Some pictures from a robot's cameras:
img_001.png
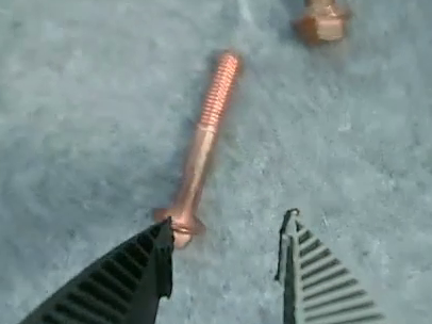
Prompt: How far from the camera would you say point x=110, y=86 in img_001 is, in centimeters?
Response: 18.7 centimeters

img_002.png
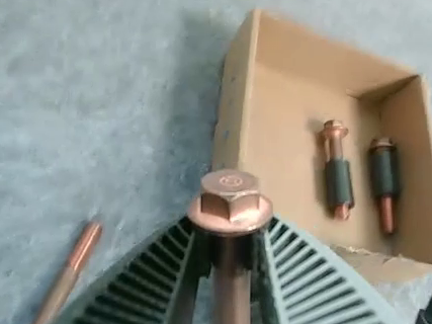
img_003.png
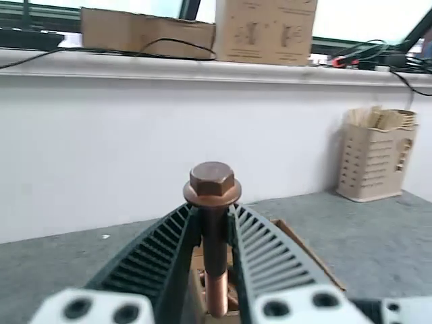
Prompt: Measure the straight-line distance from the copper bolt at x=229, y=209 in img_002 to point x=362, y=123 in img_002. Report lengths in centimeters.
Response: 28.2 centimeters

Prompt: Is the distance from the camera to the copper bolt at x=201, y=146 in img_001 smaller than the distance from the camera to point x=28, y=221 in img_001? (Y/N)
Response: Y

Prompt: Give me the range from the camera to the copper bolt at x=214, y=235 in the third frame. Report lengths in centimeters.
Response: 13.3 centimeters

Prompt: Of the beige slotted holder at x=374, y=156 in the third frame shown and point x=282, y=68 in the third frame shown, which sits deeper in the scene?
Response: the beige slotted holder at x=374, y=156 in the third frame shown

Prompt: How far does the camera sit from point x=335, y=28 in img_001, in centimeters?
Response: 15.5 centimeters

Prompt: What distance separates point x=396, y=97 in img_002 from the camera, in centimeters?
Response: 36.9 centimeters

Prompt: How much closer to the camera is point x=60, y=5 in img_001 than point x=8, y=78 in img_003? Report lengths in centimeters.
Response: 23.7 centimeters

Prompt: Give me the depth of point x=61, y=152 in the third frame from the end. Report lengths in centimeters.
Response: 19.6 centimeters

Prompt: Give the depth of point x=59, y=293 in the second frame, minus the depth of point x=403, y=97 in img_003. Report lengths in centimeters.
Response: -55.4 centimeters

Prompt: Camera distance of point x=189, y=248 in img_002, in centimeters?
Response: 11.0 centimeters

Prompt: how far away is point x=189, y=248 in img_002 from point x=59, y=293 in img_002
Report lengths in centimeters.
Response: 15.5 centimeters

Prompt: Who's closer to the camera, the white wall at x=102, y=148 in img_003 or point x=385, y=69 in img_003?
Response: the white wall at x=102, y=148 in img_003

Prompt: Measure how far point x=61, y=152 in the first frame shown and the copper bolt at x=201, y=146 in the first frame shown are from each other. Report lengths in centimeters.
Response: 6.3 centimeters

